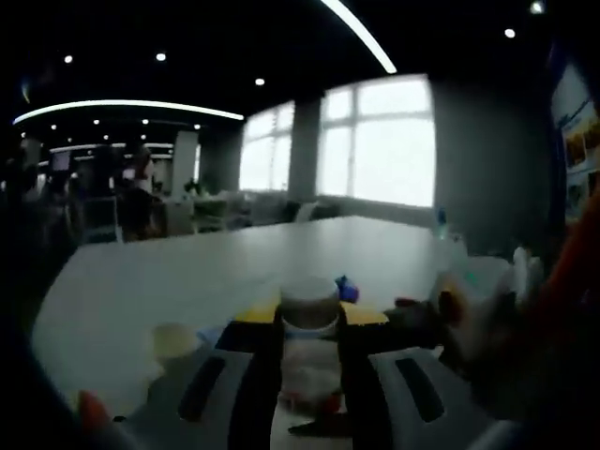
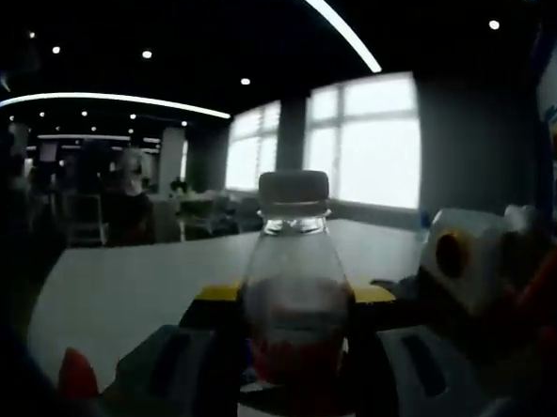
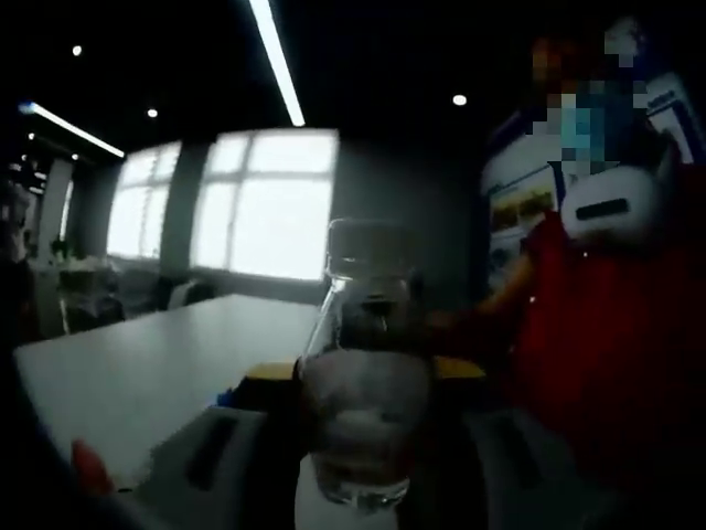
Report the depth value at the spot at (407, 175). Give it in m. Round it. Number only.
2.5
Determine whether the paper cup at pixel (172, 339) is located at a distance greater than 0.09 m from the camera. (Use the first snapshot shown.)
yep
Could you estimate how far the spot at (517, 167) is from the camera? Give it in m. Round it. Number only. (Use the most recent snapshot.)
1.6
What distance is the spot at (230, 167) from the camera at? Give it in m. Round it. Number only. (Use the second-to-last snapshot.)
4.6
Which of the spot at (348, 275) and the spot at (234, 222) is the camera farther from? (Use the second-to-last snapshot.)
spot at (234, 222)
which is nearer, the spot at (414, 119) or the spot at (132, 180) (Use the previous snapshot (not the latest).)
spot at (414, 119)
